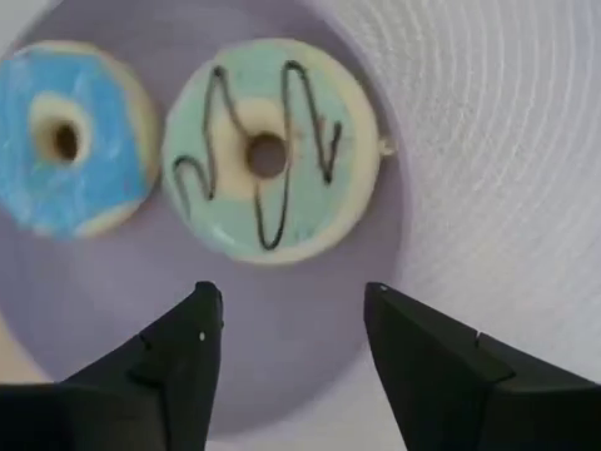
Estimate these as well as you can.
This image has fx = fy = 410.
In the end effector's own frame, reaching the donut located at (63, 114) takes a move of 9 cm left, 4 cm up and 7 cm forward.
